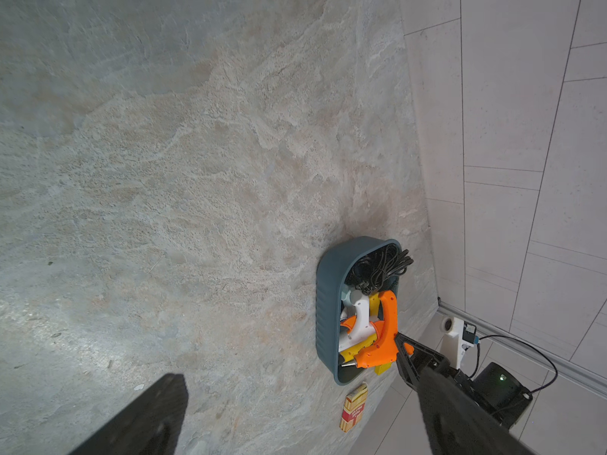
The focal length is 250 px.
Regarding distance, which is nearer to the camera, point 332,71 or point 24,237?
point 24,237

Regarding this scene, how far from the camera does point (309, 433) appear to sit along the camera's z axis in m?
0.536

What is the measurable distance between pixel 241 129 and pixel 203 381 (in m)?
0.298

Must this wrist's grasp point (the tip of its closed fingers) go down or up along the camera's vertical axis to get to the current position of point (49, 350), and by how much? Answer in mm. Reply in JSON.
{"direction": "down", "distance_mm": 46}

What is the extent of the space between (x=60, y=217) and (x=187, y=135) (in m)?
0.119

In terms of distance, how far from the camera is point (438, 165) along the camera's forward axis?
1.780 feet

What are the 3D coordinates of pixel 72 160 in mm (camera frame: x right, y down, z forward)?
(-179, -48, 199)

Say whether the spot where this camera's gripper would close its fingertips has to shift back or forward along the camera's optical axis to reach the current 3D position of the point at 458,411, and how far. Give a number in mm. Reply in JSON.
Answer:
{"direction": "back", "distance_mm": 24}

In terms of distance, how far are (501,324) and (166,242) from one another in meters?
0.898

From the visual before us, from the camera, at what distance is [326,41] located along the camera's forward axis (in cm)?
31.6

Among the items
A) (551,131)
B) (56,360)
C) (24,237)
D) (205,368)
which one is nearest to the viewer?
(24,237)

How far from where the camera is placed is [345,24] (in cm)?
32.8

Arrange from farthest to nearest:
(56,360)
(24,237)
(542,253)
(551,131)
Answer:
(542,253) → (551,131) → (56,360) → (24,237)

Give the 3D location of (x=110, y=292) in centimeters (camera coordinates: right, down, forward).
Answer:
(-18.0, 5.8, 23.6)

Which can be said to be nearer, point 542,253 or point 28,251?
point 28,251

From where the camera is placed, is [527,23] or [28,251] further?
[527,23]

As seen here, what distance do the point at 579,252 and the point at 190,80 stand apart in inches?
26.60

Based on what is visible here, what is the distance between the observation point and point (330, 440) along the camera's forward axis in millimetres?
613

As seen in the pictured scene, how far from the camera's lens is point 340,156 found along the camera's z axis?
0.381 metres

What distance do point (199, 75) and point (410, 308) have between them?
716 mm

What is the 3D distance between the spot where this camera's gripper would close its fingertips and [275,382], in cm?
38.3

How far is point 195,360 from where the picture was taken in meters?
0.311

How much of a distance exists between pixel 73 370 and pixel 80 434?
0.243ft

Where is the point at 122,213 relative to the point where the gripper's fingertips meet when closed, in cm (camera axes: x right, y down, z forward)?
(-16.1, -6.6, 13.4)

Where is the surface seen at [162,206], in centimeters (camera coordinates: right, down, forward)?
(-13.6, -1.9, 24.7)

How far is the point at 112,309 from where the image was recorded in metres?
0.240

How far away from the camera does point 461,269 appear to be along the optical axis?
27.52 inches
